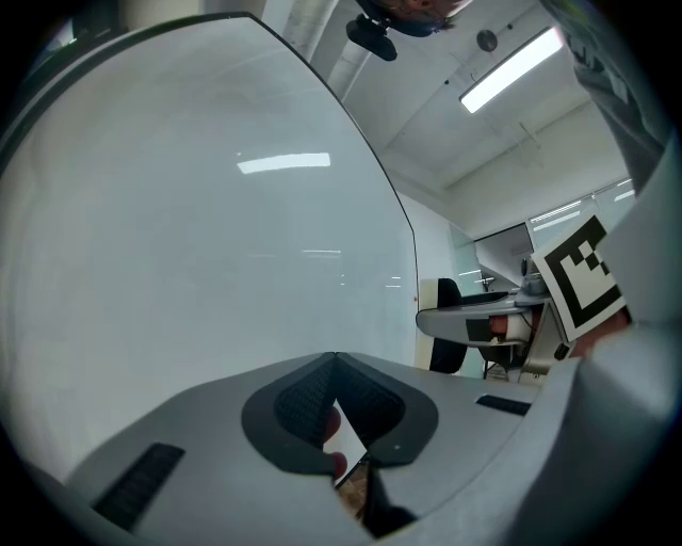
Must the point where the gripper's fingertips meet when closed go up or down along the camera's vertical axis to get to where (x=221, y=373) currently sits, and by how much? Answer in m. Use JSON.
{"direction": "down", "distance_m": 0.023}

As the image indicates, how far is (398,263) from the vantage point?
55.5cm

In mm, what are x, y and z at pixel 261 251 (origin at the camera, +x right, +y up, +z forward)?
(-71, 18, 135)

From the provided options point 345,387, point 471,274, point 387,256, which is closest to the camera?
point 345,387

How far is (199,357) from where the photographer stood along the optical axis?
82 mm

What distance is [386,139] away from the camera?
5.560 ft

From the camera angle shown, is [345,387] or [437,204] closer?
[345,387]

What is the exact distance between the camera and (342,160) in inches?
11.37

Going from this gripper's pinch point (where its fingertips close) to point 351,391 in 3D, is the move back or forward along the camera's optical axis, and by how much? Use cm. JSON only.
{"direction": "back", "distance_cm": 2.8}

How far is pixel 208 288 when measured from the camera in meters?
0.096

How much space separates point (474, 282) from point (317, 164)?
9.348ft

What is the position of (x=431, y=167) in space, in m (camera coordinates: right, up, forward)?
(1.520, 1.747, 2.220)

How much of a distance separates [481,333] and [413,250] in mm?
938

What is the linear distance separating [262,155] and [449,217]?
315.1 centimetres

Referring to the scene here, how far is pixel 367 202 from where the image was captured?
36.9cm

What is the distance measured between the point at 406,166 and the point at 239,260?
2.793m

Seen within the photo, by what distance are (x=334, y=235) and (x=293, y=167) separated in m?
0.107

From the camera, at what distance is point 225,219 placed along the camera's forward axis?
10.9cm

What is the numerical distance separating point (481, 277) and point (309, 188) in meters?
3.216

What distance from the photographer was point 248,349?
0.114m

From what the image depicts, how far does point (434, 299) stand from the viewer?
15.1 centimetres

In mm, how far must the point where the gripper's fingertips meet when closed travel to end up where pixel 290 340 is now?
73

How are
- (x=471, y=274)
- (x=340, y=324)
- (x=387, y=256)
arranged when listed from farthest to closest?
(x=471, y=274), (x=387, y=256), (x=340, y=324)

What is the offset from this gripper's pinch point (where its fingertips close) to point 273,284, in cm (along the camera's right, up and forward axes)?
(-7.1, 4.2, 3.3)

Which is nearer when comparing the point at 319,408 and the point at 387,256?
the point at 319,408

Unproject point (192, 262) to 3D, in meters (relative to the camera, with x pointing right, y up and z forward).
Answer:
(-0.102, 0.006, 0.087)
